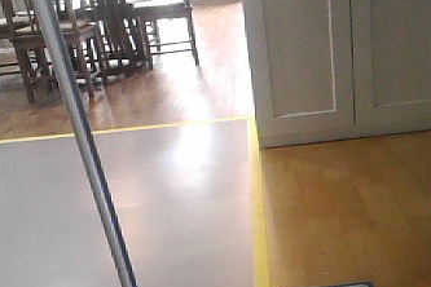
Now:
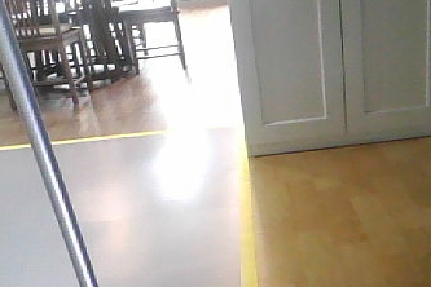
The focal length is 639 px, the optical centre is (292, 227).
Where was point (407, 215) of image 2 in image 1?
[413, 203]
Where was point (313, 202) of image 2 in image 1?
[322, 191]
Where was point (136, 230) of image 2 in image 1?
[152, 217]
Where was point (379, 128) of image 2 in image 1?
[387, 121]
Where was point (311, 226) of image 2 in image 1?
[320, 214]
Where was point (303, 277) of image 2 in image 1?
[312, 261]
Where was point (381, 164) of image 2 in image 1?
[388, 156]
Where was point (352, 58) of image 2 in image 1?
[361, 53]
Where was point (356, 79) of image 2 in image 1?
[365, 73]
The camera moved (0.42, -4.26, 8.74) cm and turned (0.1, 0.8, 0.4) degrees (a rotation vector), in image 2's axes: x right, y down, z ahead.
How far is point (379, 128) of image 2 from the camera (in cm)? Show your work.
In image 1: (387, 121)
Lens distortion: small
Corrected for the turn = (387, 121) rotated by (-0.1, -0.8, -0.4) degrees = (377, 122)
Parallax in y = 122 - 128 = -6 px, too small to triangulate
Depth by eye ≈ 315.7 cm
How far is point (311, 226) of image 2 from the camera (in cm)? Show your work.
In image 1: (320, 214)
Lens distortion: small
Corrected for the turn = (320, 214) rotated by (-0.1, -0.8, -0.4) degrees = (311, 215)
Parallax in y = 215 - 226 = -11 px
Pixels from centre = 215 - 227 = -12 px
Depth = (focal length × move down - pixels from centre × move ahead) / parallax = (639 × (-4.26) - (-12) × 8.74) / (-11) = (-2722.14 - (-104.88)) / (-11) = -2617.26 / (-11) = 237.9 cm
